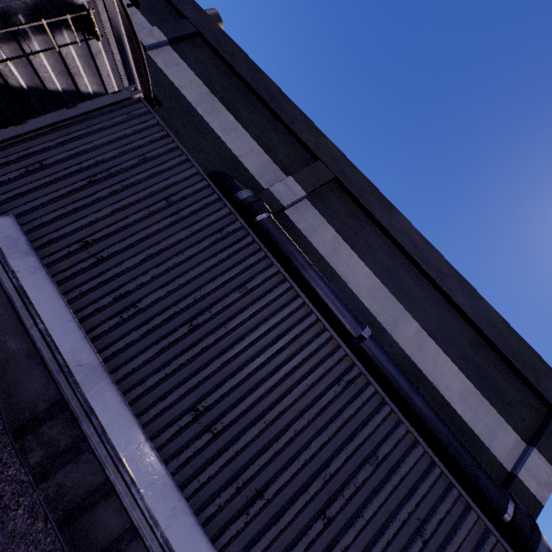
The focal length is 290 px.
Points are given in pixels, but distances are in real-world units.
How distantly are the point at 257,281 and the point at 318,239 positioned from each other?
6334mm

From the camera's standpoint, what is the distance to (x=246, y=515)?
2.98 metres

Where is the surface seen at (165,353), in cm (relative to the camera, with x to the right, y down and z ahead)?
(-129, 90, 344)

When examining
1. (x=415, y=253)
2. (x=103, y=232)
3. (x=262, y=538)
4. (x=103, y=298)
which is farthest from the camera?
(x=415, y=253)

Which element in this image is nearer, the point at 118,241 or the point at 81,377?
the point at 81,377

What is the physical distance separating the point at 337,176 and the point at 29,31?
8.64 m

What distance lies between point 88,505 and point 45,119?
4.94 metres

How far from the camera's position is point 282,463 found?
3221mm

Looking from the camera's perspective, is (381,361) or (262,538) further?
(381,361)

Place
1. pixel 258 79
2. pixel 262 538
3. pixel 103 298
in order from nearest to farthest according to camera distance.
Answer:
pixel 262 538, pixel 103 298, pixel 258 79

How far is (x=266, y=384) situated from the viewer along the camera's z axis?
11.3 feet

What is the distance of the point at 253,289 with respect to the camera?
3878 millimetres

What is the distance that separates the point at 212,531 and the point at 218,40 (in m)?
15.8

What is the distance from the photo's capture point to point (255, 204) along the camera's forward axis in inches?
320

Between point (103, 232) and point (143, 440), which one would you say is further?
point (103, 232)

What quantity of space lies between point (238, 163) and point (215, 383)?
8908 mm

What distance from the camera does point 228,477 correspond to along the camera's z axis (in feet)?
10.2

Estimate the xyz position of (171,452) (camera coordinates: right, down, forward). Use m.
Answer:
(-1.10, 1.86, 3.10)

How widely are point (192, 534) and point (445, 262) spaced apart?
1024cm

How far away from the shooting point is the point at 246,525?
9.72ft

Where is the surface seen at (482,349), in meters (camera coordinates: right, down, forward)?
(6.60, 2.34, 9.35)

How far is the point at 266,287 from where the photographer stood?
3.93m

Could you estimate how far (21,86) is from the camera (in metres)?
5.43
